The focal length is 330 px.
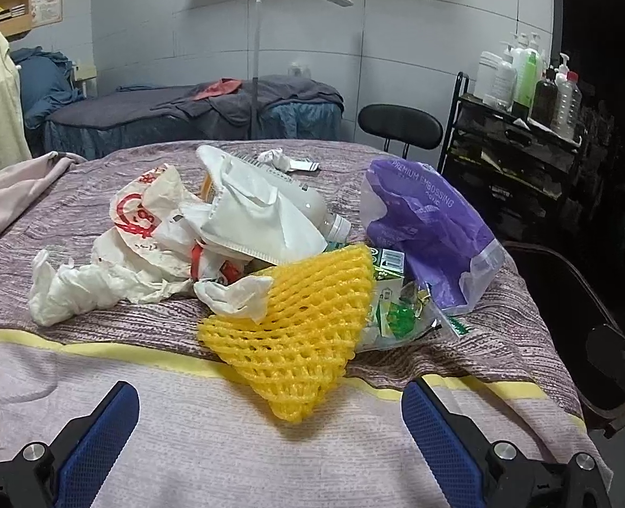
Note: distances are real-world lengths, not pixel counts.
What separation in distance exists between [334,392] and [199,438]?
7.2 cm

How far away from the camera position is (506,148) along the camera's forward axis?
26.15 inches

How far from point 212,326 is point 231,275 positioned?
58 millimetres

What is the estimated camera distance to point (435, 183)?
234mm

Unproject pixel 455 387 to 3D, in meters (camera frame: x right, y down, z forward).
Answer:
(0.085, 0.074, 0.167)

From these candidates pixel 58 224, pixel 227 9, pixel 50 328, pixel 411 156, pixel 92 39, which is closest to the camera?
pixel 50 328

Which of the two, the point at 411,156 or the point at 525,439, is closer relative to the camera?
the point at 525,439

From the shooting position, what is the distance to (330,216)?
31.8 cm

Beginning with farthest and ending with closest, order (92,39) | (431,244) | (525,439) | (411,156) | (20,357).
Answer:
(92,39), (411,156), (431,244), (20,357), (525,439)

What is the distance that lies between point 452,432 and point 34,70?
2671 mm

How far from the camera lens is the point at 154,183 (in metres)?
0.264

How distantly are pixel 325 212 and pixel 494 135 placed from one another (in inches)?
23.95

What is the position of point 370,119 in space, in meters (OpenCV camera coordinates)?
(0.216, -0.483, 1.108)

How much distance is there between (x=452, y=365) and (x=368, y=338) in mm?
56

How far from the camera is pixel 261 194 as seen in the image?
0.222 m

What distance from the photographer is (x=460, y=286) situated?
22.6 centimetres

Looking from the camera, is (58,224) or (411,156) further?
(411,156)

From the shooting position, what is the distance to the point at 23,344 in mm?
157

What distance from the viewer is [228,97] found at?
830mm

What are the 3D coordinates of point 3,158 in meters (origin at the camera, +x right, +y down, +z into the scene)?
(-1.264, -0.460, 0.886)

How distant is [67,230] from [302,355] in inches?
13.61

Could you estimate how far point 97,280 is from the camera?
7.21 inches
